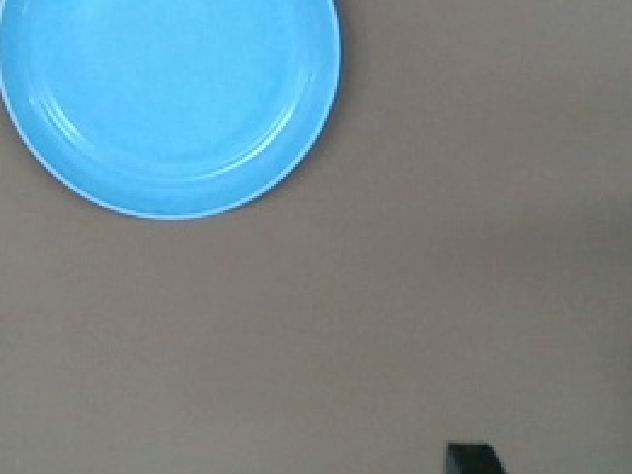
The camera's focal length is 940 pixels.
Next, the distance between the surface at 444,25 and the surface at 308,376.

roughly 0.241 meters

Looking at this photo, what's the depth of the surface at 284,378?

roughly 0.625 meters

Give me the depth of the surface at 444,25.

roughly 0.552 meters

